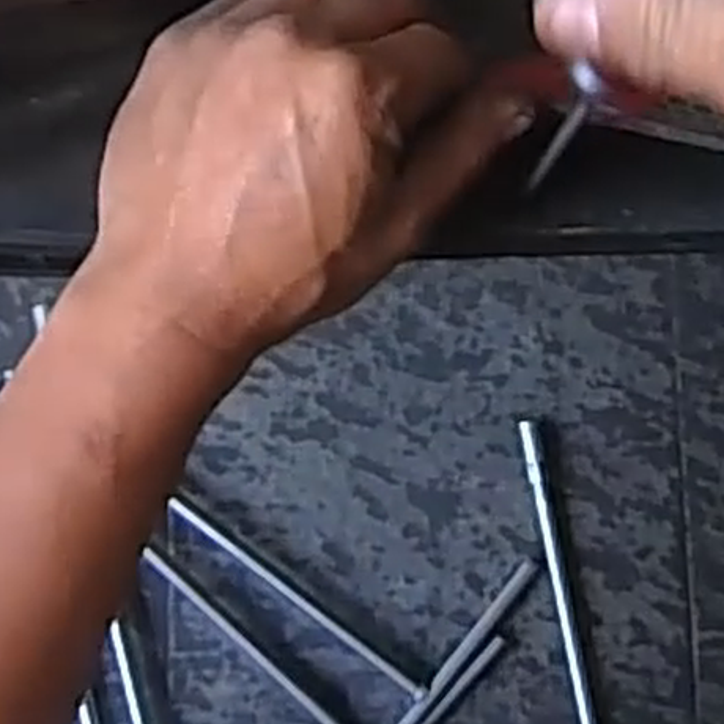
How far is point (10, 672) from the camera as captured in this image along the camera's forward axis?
0.326 metres

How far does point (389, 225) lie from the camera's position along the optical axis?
0.361m

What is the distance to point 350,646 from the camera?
2.239ft

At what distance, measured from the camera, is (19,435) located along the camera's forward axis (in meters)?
0.341

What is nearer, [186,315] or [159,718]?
[186,315]

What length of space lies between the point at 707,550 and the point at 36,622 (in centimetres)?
46.3

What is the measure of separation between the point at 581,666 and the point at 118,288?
1.380ft

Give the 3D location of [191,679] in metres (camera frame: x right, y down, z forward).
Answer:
(-0.095, 0.178, 0.685)

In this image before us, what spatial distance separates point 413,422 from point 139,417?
0.380m

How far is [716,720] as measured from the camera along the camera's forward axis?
675 millimetres

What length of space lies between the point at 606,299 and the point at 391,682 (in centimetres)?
25.5

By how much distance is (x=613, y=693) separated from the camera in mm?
680

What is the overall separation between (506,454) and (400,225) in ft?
1.180

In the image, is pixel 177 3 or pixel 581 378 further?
pixel 581 378

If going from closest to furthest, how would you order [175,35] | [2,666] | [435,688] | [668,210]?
[2,666], [175,35], [668,210], [435,688]

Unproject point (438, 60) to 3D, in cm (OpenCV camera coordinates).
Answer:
(2.3, -8.8, 36.3)

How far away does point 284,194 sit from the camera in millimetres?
340

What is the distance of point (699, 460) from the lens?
701mm

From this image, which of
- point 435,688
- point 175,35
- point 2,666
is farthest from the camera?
point 435,688

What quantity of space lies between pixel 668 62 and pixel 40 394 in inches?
7.56

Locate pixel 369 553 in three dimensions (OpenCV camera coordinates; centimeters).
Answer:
(0.4, 10.9, 69.6)

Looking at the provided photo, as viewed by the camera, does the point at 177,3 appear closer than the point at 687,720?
Yes

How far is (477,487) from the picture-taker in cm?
70.1
